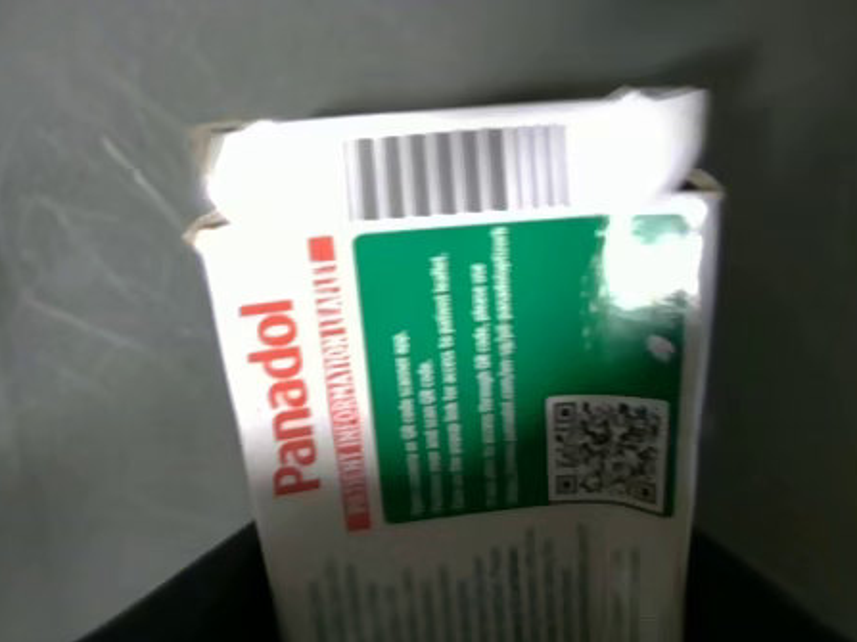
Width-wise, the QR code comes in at 0.5 inches.
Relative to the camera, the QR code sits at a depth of 2.7 inches.
